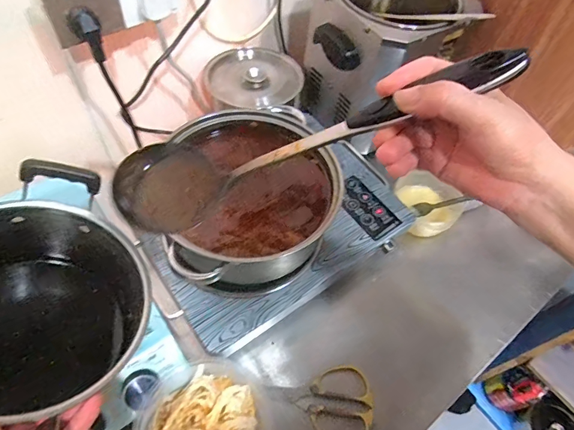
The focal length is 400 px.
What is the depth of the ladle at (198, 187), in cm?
31.0
